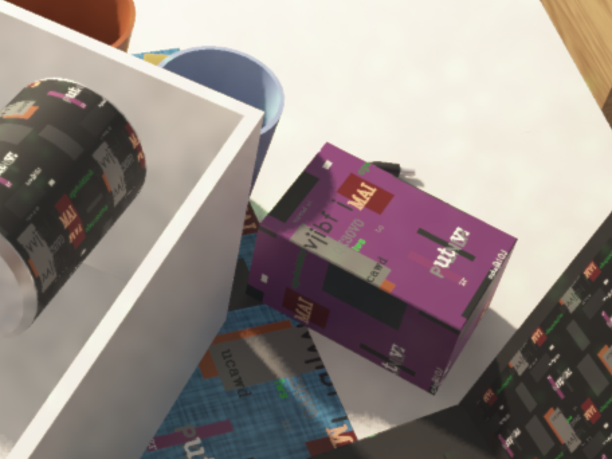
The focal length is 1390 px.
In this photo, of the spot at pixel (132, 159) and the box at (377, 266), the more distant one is the box at (377, 266).
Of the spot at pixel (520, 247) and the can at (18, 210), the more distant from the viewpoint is the spot at pixel (520, 247).
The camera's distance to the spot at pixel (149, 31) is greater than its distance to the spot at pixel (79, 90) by 12.3 inches.
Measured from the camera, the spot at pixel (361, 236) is 30.6 inches away.
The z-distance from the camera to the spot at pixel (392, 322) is 30.3 inches.
